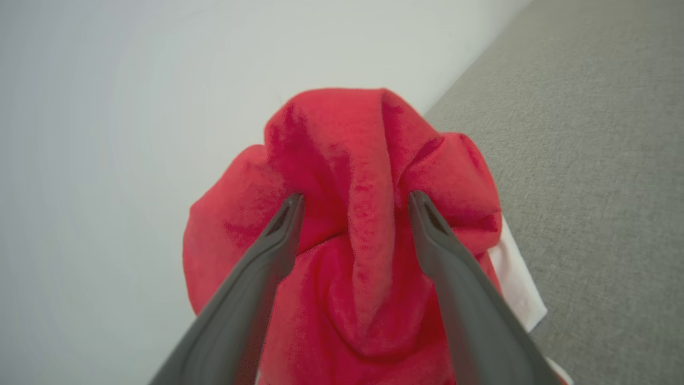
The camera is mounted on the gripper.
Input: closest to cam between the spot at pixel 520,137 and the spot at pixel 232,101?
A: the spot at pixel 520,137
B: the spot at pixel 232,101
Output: A
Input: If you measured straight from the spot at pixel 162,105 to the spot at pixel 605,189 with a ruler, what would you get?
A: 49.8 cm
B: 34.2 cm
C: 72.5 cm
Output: B
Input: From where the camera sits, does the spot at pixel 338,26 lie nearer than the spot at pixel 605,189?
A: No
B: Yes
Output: A
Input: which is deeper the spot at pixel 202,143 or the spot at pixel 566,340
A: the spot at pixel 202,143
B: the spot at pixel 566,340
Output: A
